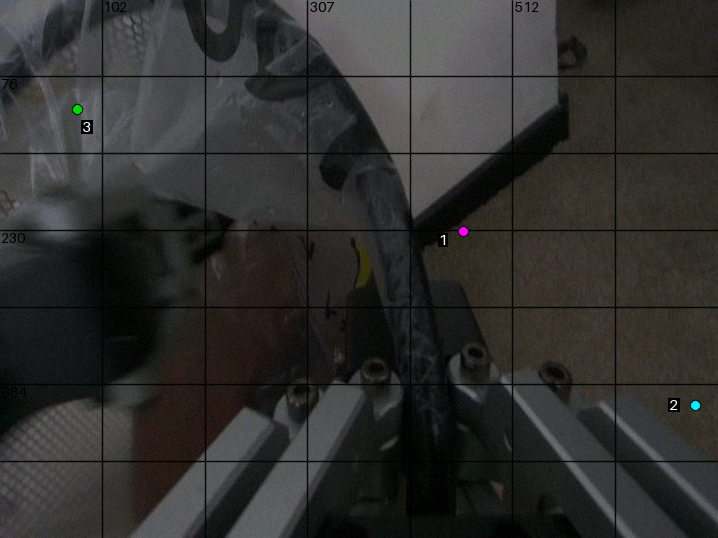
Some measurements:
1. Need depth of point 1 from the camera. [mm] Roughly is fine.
533 millimetres
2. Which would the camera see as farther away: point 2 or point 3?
point 2
